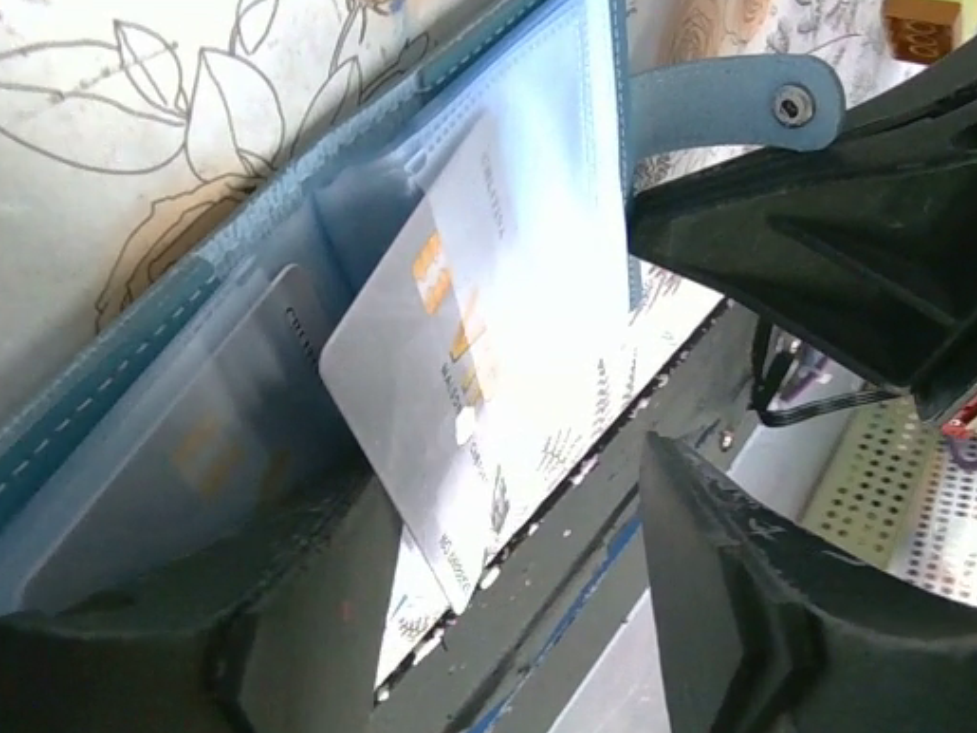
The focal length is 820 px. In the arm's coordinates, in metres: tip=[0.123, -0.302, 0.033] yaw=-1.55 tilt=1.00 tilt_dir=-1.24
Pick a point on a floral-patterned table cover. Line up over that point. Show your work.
Floral-patterned table cover: pixel (38, 63)
Where the gripper would land: (470, 429)
Offset right in the image ~ -0.050 m
Offset up in the image ~ 0.078 m
Image right, in the arm's axes = (cos(yaw), sin(yaw)) = (cos(-1.55), sin(-1.55)) = (0.021, -1.000)
Image up, in the arm's axes = (-sin(yaw), cos(yaw)) = (1.000, 0.021)
Move = offset right * image right + offset up * image up = -0.050 * (0.021, -1.000) + 0.078 * (1.000, 0.021) = (0.077, 0.052) m
New position = tip + move = (0.123, -0.302) + (0.077, 0.052) = (0.200, -0.250) m
Distance to move = sqrt(0.077**2 + 0.052**2) = 0.093 m
Lined up before the move (within 0.02 m)? 0.093 >= 0.02, so no
